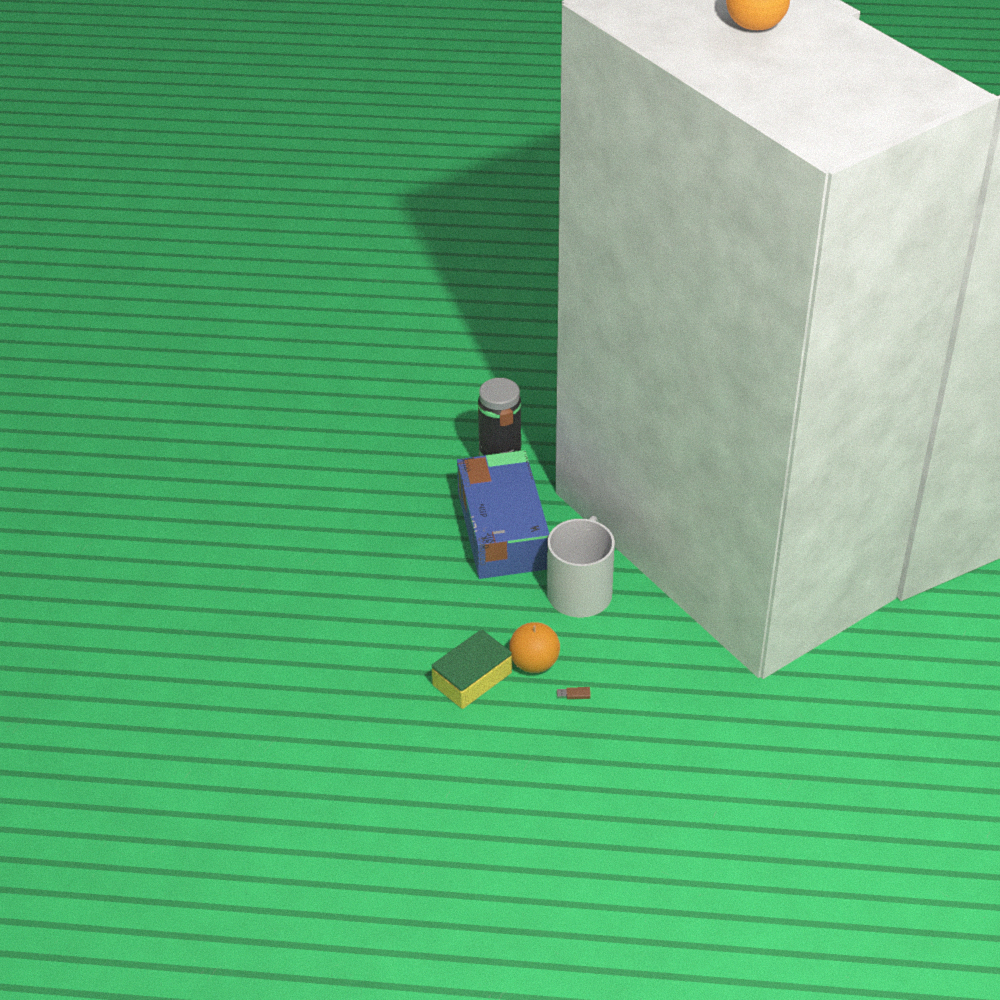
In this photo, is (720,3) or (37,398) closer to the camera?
(720,3)

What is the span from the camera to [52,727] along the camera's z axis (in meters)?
2.240

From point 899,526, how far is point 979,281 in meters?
0.378

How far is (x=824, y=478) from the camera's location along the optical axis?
208.8 centimetres

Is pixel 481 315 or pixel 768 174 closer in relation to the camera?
pixel 768 174

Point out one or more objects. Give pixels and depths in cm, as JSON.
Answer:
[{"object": "box", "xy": [503, 514], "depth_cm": 241.2}, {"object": "plug", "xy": [574, 693], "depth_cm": 226.1}]

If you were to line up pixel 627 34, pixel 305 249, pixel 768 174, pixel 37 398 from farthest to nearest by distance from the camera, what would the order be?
1. pixel 305 249
2. pixel 37 398
3. pixel 627 34
4. pixel 768 174

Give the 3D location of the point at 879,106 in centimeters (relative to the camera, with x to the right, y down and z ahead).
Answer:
(39.3, -40.8, 184.8)

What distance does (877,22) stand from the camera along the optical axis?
349.9cm

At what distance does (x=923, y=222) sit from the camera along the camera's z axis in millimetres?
1905

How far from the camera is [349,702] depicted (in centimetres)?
226.4

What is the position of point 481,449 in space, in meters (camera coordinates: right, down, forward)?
(-0.026, -0.072, 2.530)

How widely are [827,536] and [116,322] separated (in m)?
1.252

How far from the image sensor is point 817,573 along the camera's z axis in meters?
2.210

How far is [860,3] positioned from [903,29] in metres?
0.126

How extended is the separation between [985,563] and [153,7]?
2080mm

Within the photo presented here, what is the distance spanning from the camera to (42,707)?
226.4cm

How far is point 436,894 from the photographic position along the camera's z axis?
2055 mm
